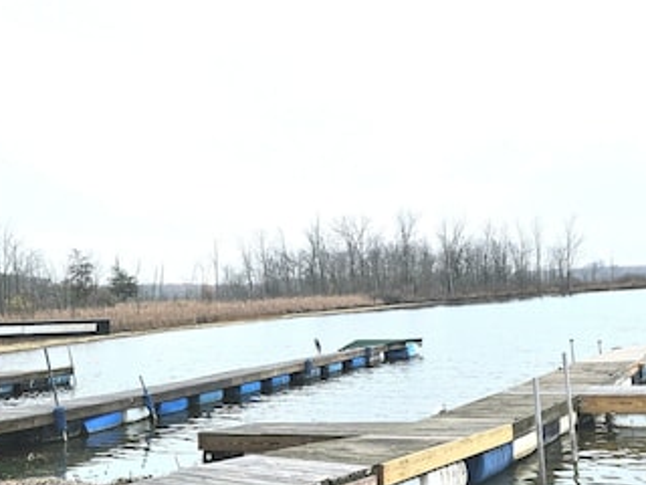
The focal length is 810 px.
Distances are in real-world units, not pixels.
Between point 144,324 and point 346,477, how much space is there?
135 feet

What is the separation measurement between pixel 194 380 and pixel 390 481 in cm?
1259

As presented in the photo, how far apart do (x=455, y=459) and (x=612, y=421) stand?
5.80 metres

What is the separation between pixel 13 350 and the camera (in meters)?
37.1

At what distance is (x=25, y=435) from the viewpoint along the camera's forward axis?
14.5 meters

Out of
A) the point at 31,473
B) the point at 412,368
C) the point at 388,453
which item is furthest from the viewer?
the point at 412,368

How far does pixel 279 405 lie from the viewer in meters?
19.7

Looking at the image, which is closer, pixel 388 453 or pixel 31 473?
pixel 388 453

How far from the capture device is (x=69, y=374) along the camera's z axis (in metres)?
24.8

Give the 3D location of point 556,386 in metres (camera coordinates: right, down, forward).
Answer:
(4.32, 2.67, 14.78)

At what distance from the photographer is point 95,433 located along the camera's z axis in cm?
1558

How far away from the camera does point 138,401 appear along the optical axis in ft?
55.5

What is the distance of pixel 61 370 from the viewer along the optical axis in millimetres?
24358

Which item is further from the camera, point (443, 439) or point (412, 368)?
point (412, 368)

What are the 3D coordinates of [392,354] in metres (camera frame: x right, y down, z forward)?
(2.58, 4.07, 29.55)

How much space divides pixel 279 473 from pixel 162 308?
1786 inches

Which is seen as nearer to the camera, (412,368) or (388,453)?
(388,453)

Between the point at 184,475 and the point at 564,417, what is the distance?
7.14 meters

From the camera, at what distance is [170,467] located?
12.4 metres

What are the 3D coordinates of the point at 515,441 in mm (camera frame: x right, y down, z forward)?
(2521, 2588, 10477)

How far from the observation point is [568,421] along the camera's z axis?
41.0 ft

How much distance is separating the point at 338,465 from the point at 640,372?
532 inches

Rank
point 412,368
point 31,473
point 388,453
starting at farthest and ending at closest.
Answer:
1. point 412,368
2. point 31,473
3. point 388,453
